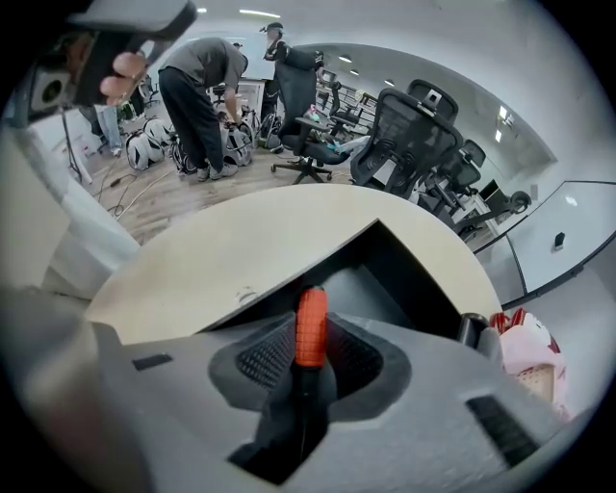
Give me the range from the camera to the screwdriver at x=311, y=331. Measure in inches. about 4.0 in
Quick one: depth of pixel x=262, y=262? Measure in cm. about 12.8 cm
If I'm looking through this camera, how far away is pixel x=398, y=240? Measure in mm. about 115 mm
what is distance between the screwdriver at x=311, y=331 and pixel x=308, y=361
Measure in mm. about 26 mm
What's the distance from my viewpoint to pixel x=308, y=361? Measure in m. about 0.095 m
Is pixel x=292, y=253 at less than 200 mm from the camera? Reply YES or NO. YES
